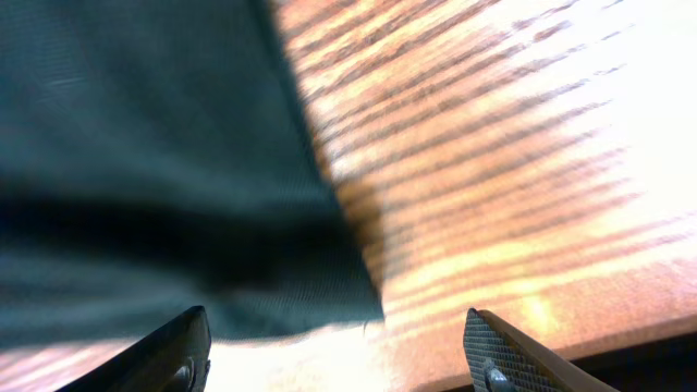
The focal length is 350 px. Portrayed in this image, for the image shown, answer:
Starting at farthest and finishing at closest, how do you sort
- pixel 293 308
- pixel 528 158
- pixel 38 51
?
pixel 293 308, pixel 528 158, pixel 38 51

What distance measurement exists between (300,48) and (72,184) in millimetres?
72

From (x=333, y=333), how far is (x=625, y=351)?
0.497ft

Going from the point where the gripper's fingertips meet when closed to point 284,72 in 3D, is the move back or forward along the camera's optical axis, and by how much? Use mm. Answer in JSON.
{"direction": "back", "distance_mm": 20}

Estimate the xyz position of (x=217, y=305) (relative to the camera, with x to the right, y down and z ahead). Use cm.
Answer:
(-4.8, 4.2, 13.3)

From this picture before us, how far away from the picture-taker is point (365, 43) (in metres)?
0.071

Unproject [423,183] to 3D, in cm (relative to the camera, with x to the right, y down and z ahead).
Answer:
(2.2, -0.3, 9.8)

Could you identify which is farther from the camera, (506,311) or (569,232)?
(506,311)

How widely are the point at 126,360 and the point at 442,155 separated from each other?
0.081 metres

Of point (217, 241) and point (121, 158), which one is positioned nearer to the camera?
point (121, 158)

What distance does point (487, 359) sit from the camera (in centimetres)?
8.2

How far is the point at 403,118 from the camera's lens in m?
0.084

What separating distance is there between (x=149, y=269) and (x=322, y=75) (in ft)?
0.294

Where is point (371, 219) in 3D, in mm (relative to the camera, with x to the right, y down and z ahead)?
(8, 7, 107)

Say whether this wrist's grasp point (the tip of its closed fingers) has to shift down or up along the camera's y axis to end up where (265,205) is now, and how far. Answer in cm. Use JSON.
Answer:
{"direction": "up", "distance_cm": 3.2}

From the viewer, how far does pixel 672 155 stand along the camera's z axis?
9.4 centimetres

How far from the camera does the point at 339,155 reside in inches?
3.55

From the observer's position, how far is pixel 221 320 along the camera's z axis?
5.55 inches

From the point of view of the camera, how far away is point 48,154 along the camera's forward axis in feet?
0.281

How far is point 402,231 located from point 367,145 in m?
0.035

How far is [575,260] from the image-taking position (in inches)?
4.95

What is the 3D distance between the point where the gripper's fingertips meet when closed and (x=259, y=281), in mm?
42

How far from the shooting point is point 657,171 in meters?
0.098

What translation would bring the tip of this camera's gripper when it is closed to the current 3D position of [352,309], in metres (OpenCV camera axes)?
(0.003, 0.010, 0.043)

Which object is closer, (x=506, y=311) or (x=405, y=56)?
(x=405, y=56)

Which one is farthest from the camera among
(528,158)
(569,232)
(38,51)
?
(569,232)
